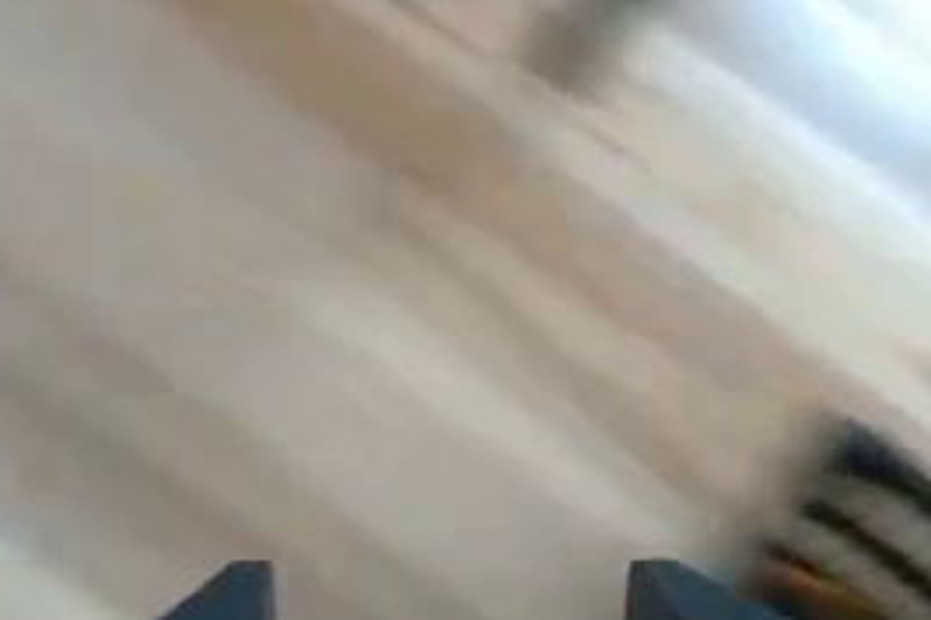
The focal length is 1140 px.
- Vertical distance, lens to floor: 27.3 centimetres.
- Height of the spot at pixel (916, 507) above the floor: 5.0 centimetres.
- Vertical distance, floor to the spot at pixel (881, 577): 2.7 centimetres.
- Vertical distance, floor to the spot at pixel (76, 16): 0.0 centimetres.
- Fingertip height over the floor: 16.6 centimetres.
